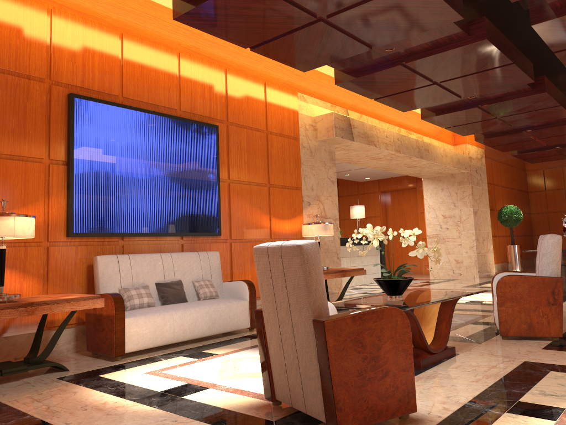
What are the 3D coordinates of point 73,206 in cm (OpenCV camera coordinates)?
(-207, 14, 485)

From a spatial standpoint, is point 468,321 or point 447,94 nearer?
point 468,321

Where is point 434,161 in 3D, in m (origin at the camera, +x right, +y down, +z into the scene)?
(3.42, -0.71, 11.08)

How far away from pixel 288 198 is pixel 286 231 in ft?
1.66

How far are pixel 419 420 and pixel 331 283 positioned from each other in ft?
18.5

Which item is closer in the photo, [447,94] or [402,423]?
[402,423]

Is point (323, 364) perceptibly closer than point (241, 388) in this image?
Yes

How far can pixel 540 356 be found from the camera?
387 centimetres

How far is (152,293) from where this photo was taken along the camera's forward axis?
5113 millimetres

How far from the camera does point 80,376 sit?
385cm

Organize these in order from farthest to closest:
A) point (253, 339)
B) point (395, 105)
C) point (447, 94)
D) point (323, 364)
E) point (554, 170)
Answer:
point (554, 170) > point (395, 105) > point (447, 94) > point (253, 339) > point (323, 364)

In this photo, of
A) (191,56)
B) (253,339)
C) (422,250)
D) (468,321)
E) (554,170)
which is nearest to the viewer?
(422,250)

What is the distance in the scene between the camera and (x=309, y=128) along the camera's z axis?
8.19m

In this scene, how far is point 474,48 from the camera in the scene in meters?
6.02

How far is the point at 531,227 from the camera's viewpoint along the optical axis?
17981 mm

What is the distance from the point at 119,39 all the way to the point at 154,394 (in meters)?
3.96

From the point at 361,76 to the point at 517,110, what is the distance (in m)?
3.87

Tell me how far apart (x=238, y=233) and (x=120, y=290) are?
208 centimetres

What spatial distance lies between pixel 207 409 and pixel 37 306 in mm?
1679

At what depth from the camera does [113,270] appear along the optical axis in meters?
4.86

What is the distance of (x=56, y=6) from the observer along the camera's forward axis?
502 cm

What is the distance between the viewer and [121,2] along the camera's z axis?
5621mm

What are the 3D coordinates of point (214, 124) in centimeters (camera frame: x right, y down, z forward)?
(-89, -89, 641)
